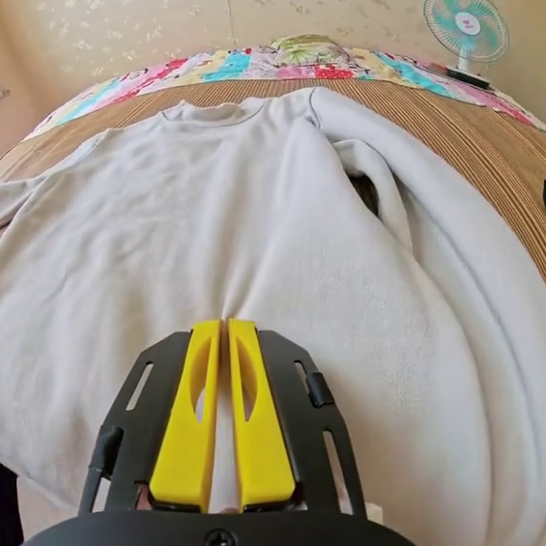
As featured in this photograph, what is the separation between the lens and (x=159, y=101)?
2.250ft

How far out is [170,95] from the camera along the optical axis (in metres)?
0.73

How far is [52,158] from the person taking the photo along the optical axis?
1.774ft

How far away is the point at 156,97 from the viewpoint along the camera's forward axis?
741 mm
